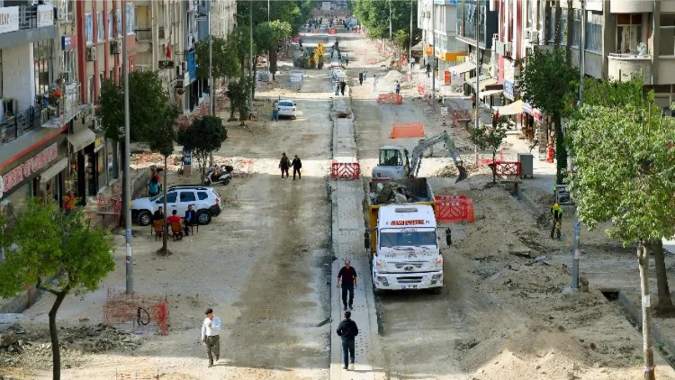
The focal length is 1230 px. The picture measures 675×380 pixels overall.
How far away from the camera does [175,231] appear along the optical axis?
42.5 m

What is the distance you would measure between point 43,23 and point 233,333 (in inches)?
593

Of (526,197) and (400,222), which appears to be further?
(526,197)

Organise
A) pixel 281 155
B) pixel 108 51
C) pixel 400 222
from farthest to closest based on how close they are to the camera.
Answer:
pixel 281 155 → pixel 108 51 → pixel 400 222

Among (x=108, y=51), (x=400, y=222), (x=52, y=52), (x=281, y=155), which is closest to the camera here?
(x=400, y=222)

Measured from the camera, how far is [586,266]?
37.4m

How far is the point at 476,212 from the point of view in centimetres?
4797

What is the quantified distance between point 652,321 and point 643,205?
715 cm

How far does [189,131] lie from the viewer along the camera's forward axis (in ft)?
176

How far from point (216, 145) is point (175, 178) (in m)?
4.13

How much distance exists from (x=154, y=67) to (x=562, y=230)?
1335 inches

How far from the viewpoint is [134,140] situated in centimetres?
4609

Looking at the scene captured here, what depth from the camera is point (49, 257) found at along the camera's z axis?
23.8 metres

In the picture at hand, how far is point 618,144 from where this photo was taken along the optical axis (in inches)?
941

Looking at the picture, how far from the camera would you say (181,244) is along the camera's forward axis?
42.0 metres

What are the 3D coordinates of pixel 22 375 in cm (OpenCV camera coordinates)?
(-644, 381, 2528)

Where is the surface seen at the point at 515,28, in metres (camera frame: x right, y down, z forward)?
(11.43, -10.38, 79.38)

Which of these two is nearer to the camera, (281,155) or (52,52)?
(52,52)

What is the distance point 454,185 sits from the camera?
5553 cm

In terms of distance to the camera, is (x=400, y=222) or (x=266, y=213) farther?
(x=266, y=213)

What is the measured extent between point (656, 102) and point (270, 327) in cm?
2628

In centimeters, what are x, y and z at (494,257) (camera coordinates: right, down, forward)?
(500, 214, 3934)

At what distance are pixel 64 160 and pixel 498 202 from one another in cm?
1744
